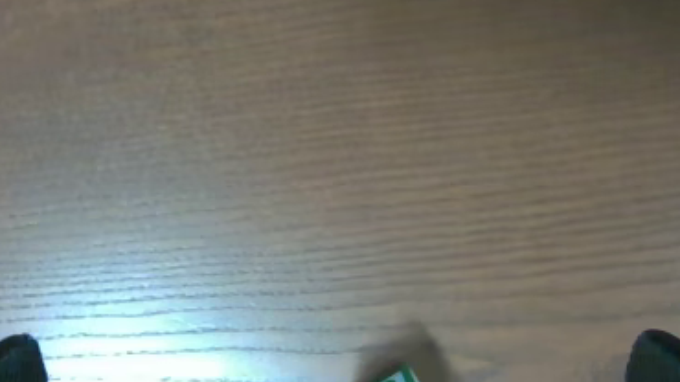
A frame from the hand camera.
Input: Give me the range from the camera to point <193, 228>. I need it in m. No need to be exact.
Output: 0.26 m
Input: depth from camera for point <568, 151>
I need it in m. No need to be exact.
Output: 0.26 m
Input: Can you measure point <565, 300> to point <193, 228>? I need it in m. No need to be exact.
Output: 0.17 m
Input: How far would I have to move to get from point <657, 364> to point <0, 94> in a straight line? I need it in m. No need to be exact.
Output: 0.26 m
Input: Work out how far point <63, 314> is from the camera's viewpoint. I need it in m. No need to be exact.
Output: 0.26 m
Input: Point <0, 94>: less than 0.43 m from camera? Return a boolean.
Output: True
Input: How much distance separates the camera from point <627, 164>? I need it in m. No need to be exact.
Output: 0.27 m
Input: Tell me how far into the scene point <565, 300> sits, measured from the camera. I need it in m. No need to be exact.
Output: 0.27 m
